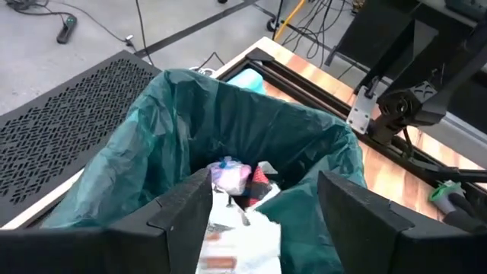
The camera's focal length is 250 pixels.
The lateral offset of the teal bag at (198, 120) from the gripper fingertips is 55mm to the left.
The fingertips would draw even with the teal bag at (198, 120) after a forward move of 129mm.
